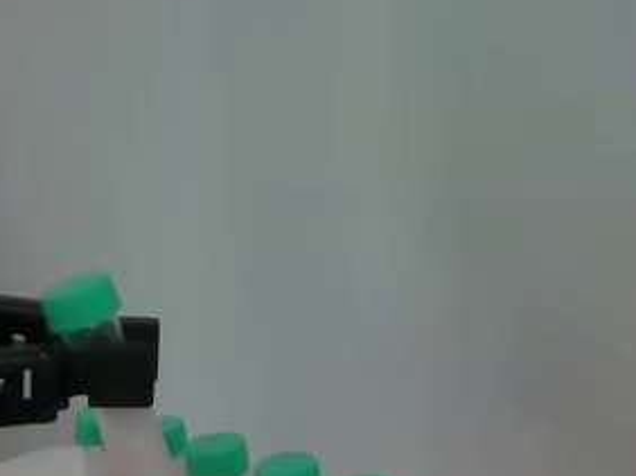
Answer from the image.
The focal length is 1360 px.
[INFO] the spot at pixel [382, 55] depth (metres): 0.550
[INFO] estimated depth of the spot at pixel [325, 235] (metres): 0.603
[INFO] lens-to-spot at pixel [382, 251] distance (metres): 0.578
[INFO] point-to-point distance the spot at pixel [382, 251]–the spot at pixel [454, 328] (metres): 0.048
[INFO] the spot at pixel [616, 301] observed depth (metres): 0.489
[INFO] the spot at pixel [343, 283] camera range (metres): 0.601
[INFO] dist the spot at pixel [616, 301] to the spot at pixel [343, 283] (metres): 0.148
